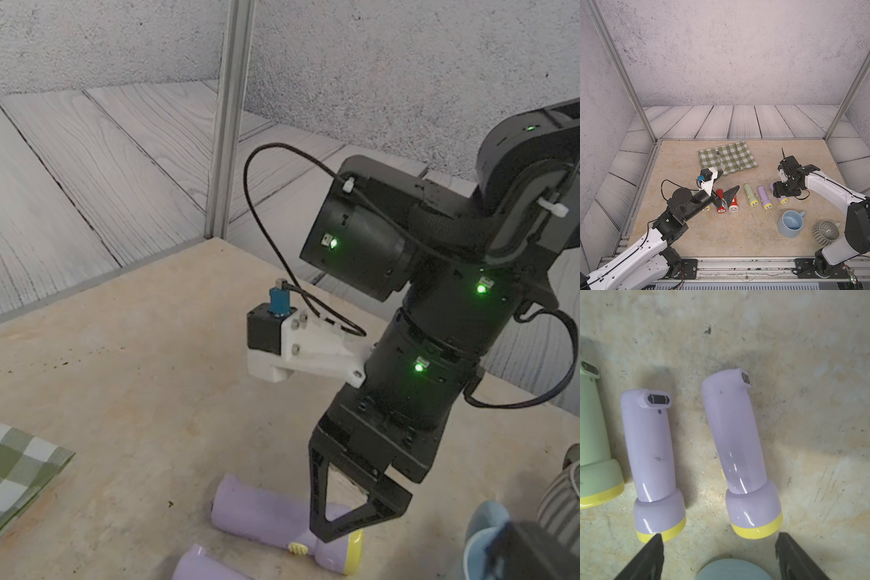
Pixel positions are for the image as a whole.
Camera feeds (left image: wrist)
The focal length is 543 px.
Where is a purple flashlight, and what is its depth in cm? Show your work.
Pixel: (273, 513)
Edges: (214, 498), (360, 551)
Size in pixels = sqrt((360 - 214)**2 + (551 - 498)**2) = 155 px
True size ~ 12.0 cm
Depth = focal length * true size / size in pixels = 543 * 12.0 / 155 = 42.0 cm
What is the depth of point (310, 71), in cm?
81.8
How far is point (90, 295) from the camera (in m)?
0.716
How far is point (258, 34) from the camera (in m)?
0.855
